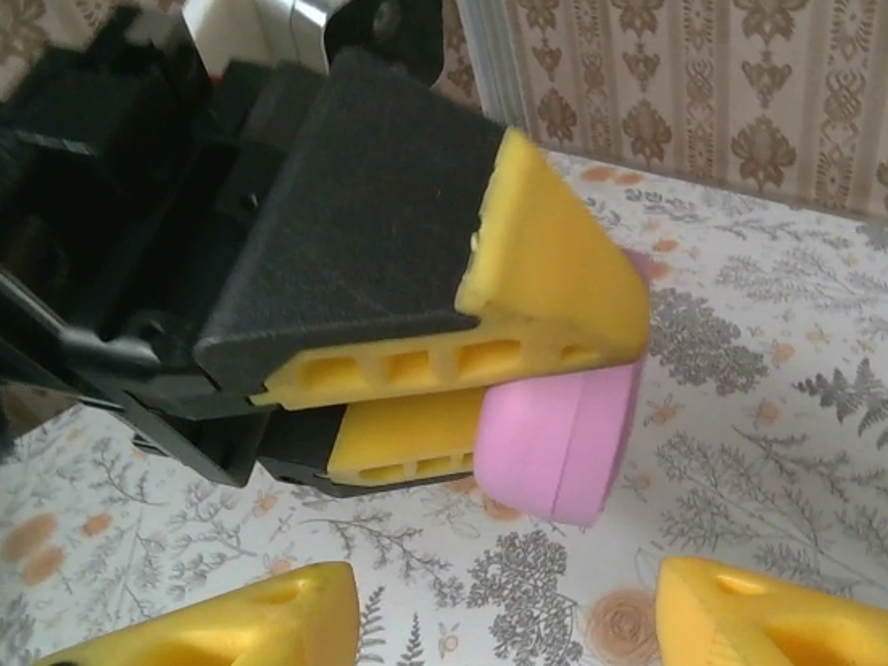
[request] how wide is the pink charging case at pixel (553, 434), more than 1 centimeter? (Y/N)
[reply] Y
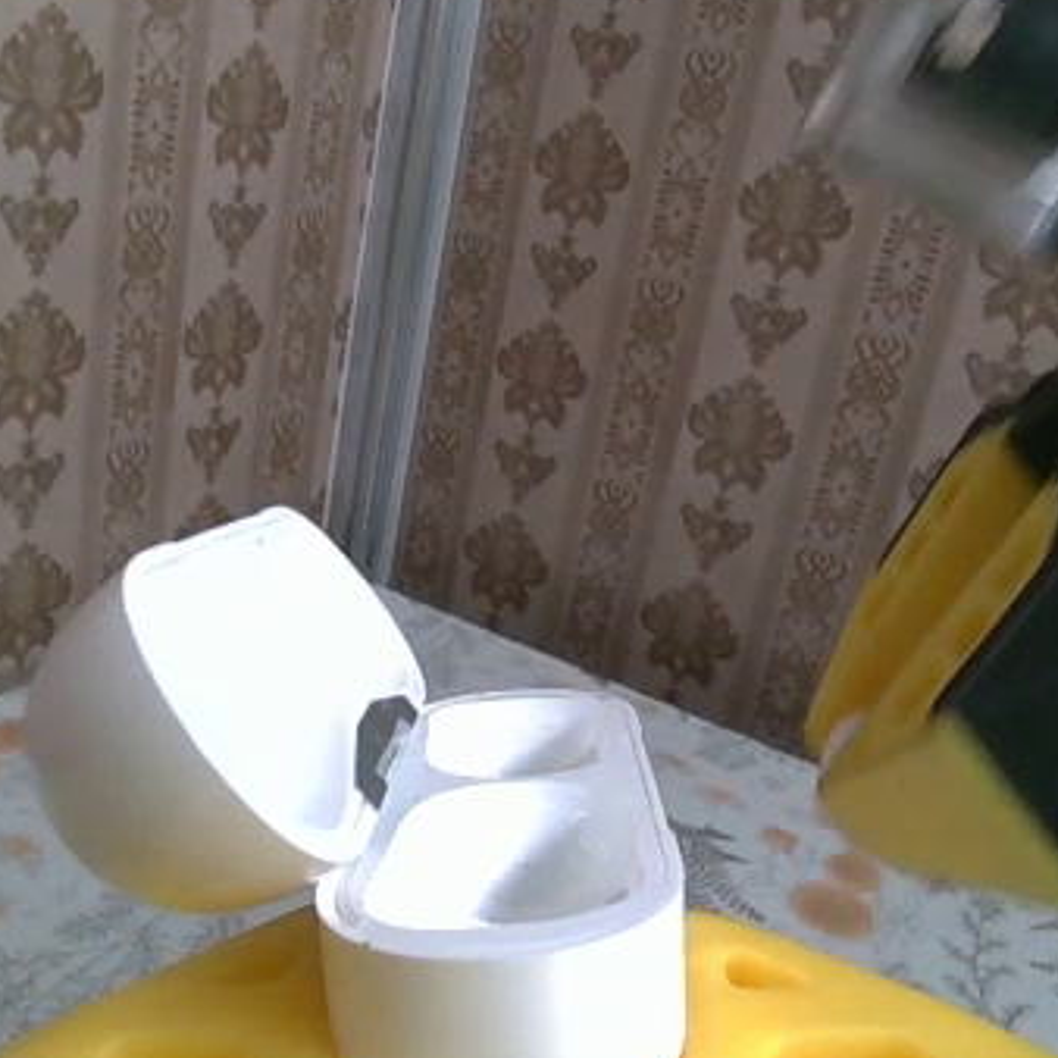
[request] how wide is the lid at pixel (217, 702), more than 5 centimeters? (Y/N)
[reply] N
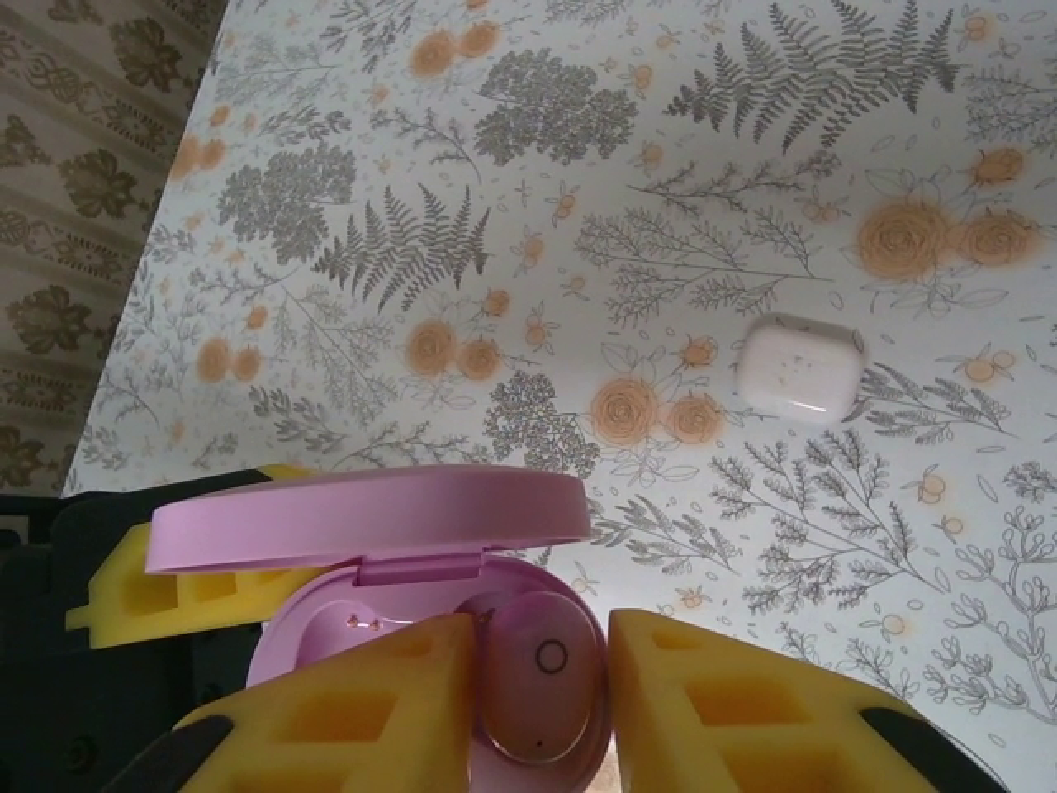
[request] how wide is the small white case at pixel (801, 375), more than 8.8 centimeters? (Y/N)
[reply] N
